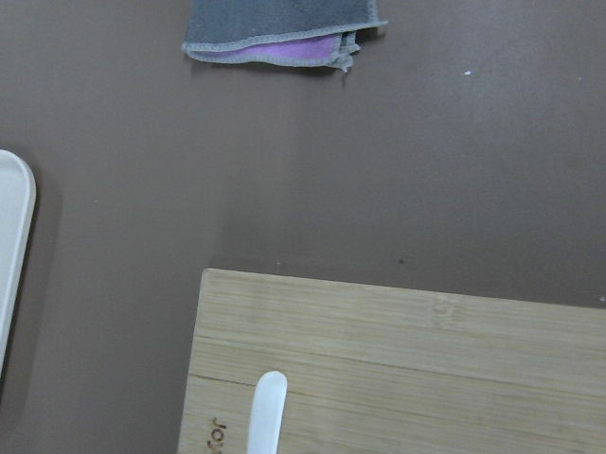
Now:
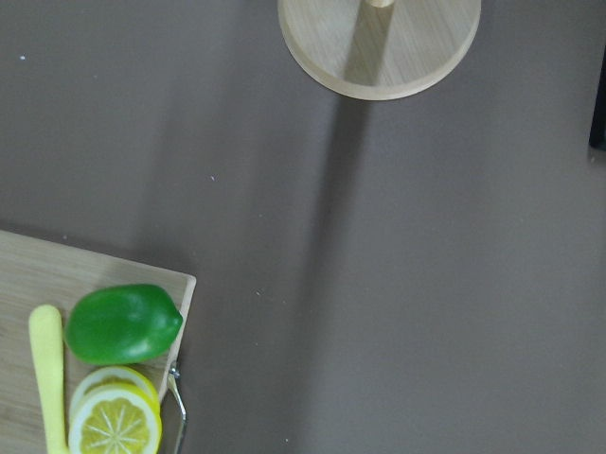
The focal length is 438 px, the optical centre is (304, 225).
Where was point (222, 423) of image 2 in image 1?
out of view
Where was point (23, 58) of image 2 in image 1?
[468, 73]
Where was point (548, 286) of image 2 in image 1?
out of view
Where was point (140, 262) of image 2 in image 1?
out of view
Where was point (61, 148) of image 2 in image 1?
[561, 179]
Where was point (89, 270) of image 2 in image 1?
out of view
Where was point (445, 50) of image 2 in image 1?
out of view
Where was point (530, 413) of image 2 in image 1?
out of view
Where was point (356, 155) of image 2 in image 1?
out of view
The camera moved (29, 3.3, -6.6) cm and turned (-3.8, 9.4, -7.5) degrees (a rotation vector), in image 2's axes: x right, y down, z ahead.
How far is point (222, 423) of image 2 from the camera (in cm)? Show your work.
Same point in image 1: out of view, so can't triangulate
Depth ~ 30.2 cm
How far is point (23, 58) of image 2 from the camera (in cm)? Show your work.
Same point in image 1: (468, 73)
Lens distortion: small
Without the rotation = (468, 73) rotated by (3.8, -9.4, 7.5) degrees = (413, 66)
Parallax in x = 413 - 23 = 390 px
Pixels from centre = 413 - 304 = 109 px
Depth = (focal length * move right - pixels from centre * move ahead) / parallax = (438 * 29 - 109 * (-6.6)) / 390 = (12702 - (-719.4)) / 390 = 13421.4 / 390 = 34.4 cm
